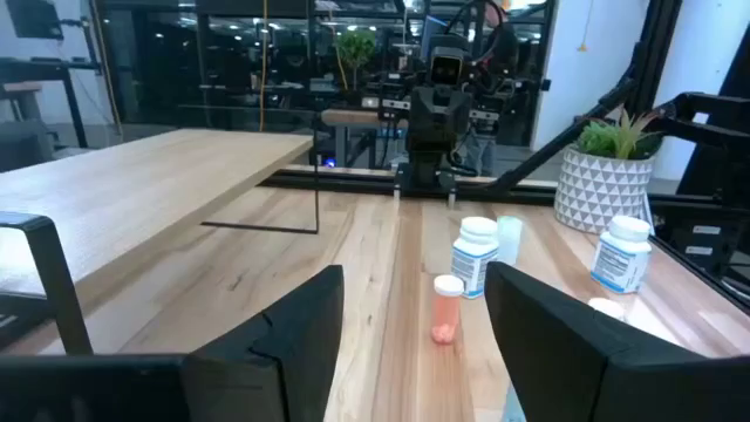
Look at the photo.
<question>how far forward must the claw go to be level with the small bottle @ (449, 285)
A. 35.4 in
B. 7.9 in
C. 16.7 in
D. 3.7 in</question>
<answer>B</answer>
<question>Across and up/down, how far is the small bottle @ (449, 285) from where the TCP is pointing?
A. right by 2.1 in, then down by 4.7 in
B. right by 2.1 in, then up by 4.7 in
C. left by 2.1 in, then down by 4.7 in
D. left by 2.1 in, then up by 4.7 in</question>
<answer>A</answer>
